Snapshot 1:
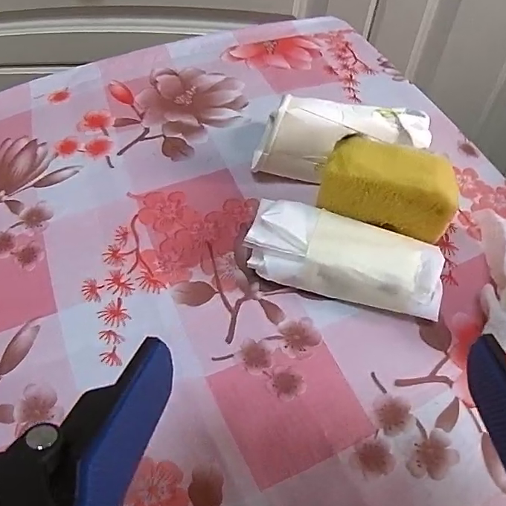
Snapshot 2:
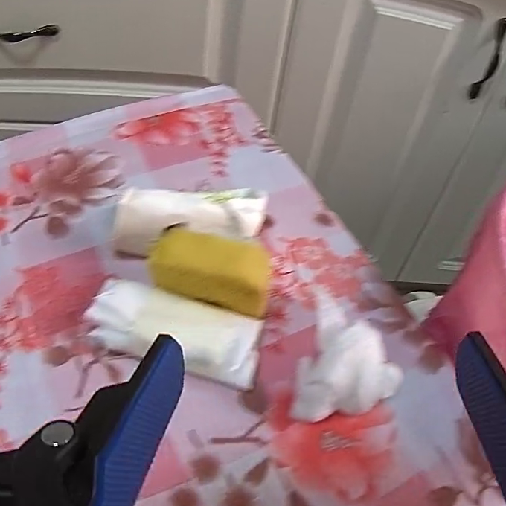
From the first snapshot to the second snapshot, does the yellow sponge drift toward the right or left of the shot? left
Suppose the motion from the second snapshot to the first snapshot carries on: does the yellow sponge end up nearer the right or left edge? right
